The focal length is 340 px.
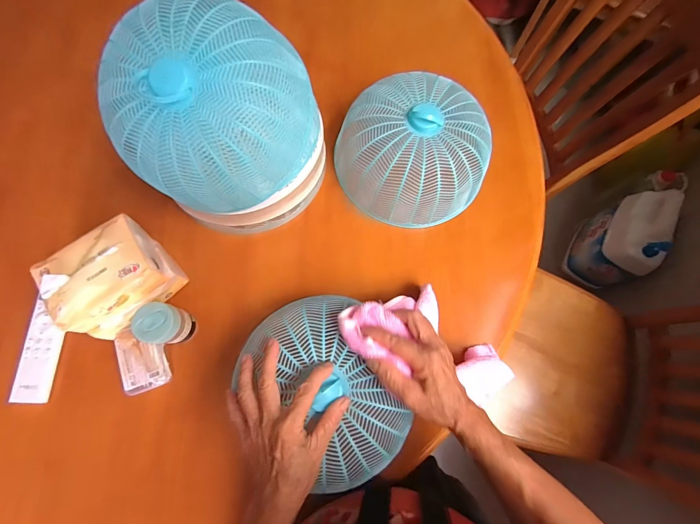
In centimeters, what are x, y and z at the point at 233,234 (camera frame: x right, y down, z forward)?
(-17.5, -4.1, 51.6)

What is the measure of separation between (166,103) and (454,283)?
430mm

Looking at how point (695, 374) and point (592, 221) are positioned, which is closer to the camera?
point (695, 374)

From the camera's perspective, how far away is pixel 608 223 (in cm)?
105.7

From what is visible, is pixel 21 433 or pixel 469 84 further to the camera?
pixel 469 84

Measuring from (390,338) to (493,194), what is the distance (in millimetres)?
330

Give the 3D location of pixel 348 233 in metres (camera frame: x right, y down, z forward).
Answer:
(-0.003, -0.044, 0.527)

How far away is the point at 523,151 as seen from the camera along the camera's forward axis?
570 millimetres

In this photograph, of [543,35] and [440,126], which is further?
[543,35]

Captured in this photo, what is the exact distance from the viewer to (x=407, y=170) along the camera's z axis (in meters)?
0.46

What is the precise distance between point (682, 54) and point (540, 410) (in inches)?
27.98

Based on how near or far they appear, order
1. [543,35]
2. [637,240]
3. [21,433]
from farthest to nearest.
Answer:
1. [637,240]
2. [543,35]
3. [21,433]

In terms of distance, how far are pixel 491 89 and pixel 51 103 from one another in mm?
750

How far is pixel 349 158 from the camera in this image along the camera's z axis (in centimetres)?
50.9

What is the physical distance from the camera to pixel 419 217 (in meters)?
0.51

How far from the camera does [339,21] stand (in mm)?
616

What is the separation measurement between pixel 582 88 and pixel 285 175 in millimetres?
760

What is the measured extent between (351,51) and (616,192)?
40.21 inches

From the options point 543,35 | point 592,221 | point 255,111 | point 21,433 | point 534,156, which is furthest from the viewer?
point 592,221

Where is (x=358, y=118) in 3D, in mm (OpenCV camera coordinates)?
(12, -206, 491)

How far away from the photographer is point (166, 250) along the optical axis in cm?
50.4

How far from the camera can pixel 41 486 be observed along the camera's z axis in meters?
0.41

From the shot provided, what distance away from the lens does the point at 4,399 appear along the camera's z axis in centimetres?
45.1
